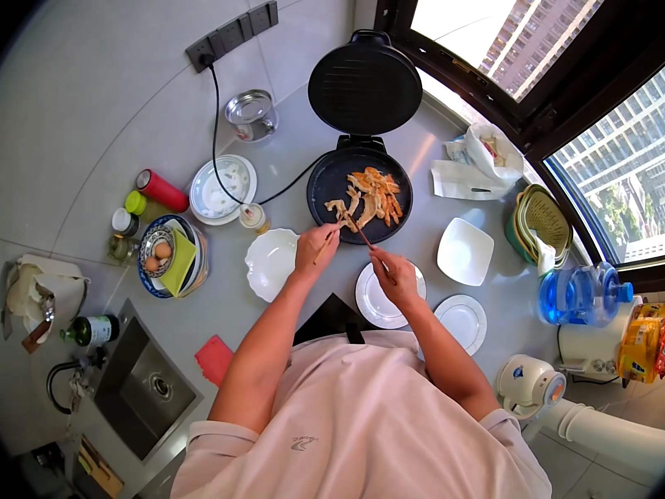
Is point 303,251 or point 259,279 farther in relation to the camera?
point 259,279

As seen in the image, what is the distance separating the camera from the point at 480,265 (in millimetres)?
612

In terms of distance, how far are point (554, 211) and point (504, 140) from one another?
284 millimetres

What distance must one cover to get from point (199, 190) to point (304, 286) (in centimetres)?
46.5

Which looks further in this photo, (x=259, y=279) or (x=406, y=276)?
(x=259, y=279)

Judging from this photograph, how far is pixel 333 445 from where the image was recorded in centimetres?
21.3

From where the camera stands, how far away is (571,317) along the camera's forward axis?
53.4 centimetres

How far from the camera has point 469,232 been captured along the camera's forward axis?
24.44 inches

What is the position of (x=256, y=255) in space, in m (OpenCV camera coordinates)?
(-0.197, 0.015, 0.644)

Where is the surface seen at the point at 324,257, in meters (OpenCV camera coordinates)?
(-0.017, 0.017, 0.517)

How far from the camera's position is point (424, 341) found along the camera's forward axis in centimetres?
45.9

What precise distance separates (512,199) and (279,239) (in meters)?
0.77

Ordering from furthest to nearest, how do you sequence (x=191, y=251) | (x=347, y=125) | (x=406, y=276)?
(x=347, y=125), (x=191, y=251), (x=406, y=276)

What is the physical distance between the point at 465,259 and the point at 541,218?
1.175 feet

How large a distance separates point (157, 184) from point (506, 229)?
1.03 metres

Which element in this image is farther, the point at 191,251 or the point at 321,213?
the point at 321,213

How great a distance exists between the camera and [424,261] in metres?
0.67

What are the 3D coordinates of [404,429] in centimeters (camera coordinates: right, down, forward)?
(8.4, 21.5, 24.1)

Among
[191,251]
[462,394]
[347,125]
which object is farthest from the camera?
[347,125]

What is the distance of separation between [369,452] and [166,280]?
61.4 centimetres

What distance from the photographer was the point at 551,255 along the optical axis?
19.87 inches

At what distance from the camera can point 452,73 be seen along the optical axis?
0.61 m

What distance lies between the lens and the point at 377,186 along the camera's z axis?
26.26 inches
